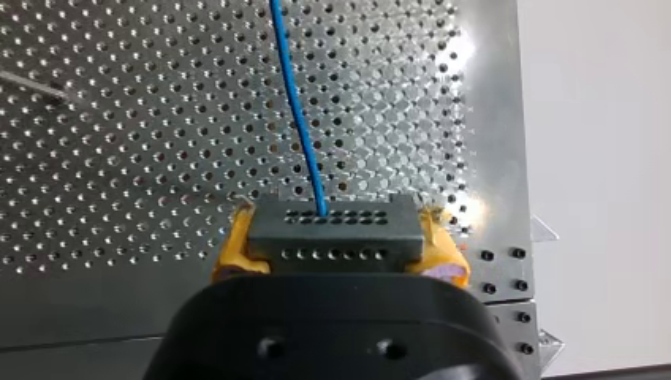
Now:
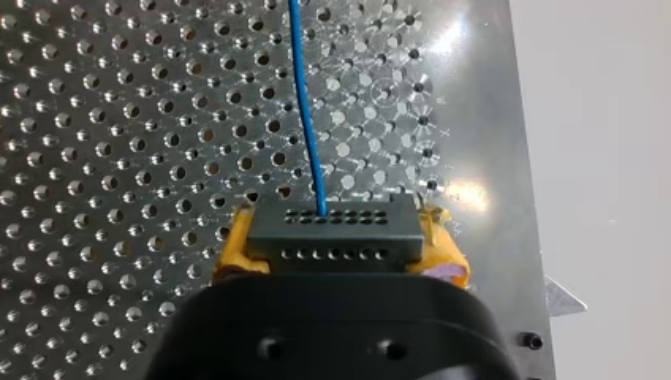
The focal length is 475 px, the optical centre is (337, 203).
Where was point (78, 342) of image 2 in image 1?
[218, 232]
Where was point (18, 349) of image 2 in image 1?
[177, 234]
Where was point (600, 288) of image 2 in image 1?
[569, 227]
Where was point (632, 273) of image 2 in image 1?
[592, 218]
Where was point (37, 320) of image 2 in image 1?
[191, 216]
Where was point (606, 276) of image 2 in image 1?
[574, 219]
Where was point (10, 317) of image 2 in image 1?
[173, 212]
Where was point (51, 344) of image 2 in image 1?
[199, 233]
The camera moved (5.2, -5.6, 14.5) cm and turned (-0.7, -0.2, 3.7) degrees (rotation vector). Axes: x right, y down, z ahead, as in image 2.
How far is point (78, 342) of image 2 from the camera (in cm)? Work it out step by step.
In image 1: (218, 232)
Lens distortion: small
Without the rotation = (218, 232) rotated by (0.7, 0.2, -3.7) degrees = (222, 234)
Parallax in x = 222 - 78 = 144 px
Pixels from centre = 222 - 337 = -115 px
Depth = (focal length * move right - pixels from centre * move ahead) / parallax = (475 * 5.2 - (-115) * 14.5) / 144 = (2470 - (-1667.5)) / 144 = 4137.5 / 144 = 28.7 cm
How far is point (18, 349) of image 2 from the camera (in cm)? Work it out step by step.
In image 1: (177, 234)
Lens distortion: small
Without the rotation = (177, 234) rotated by (0.7, 0.2, -3.7) degrees = (181, 238)
Parallax in x = 181 - 18 = 163 px
Pixels from centre = 181 - 337 = -156 px
Depth = (focal length * move right - pixels from centre * move ahead) / parallax = (475 * 5.2 - (-156) * 14.5) / 163 = (2470 - (-2262)) / 163 = 4732 / 163 = 29.0 cm
